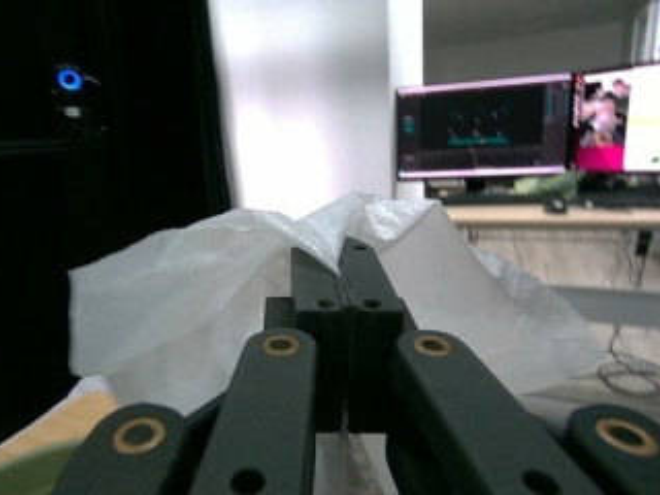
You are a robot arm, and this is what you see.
1. How far away from the viewer does the spot at (141,213) sit?
Roughly 1.57m.
2. How far away from the viewer does the spot at (518,240) sit?
Roughly 3.81m.
3. How far away from the viewer does the spot at (609,260) sit?
Roughly 3.17m.
4. How far away from the viewer does the spot at (184,427) sit?
Roughly 0.05m.
5. How far away from the viewer does the spot at (223,97) sit?
Roughly 1.82m.
6. How far away from the viewer does the spot at (227,168) sit?
Roughly 1.88m.
7. Give the depth of the spot at (564,295) relative to the camera.
Roughly 1.79m.
